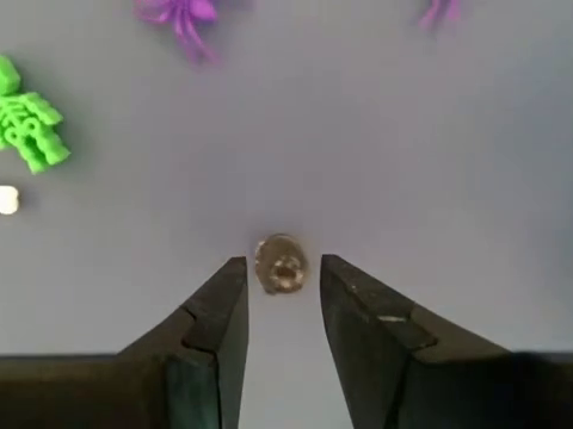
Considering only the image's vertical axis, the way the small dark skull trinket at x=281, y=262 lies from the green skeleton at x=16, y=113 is down.
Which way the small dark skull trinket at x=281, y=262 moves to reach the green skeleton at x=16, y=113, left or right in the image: left.
